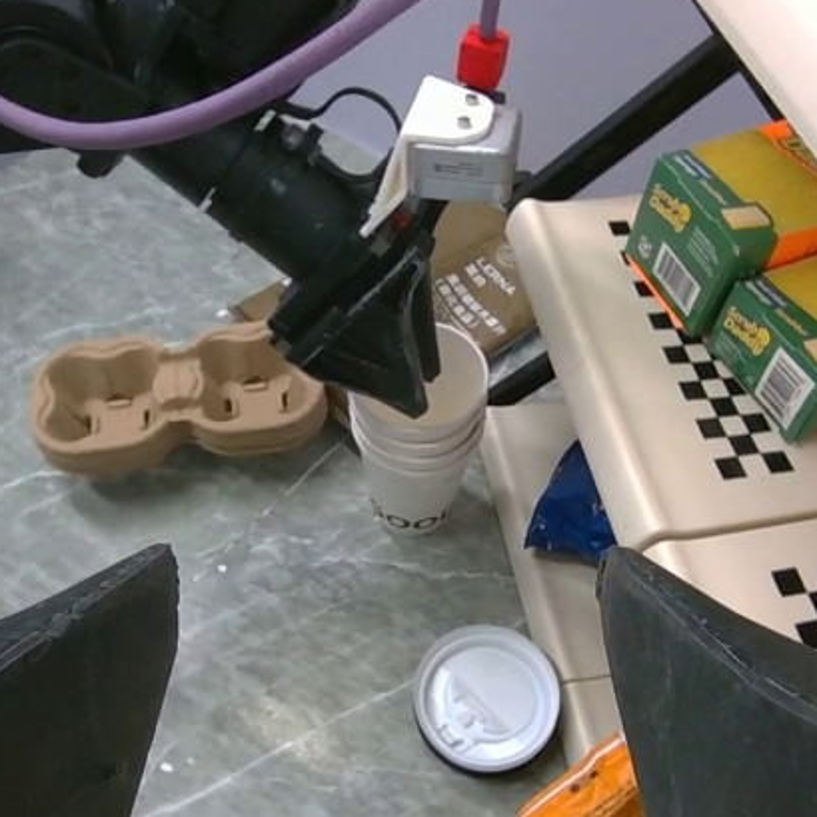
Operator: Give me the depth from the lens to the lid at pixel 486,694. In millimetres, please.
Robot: 508
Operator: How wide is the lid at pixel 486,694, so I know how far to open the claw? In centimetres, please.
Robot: 9.2
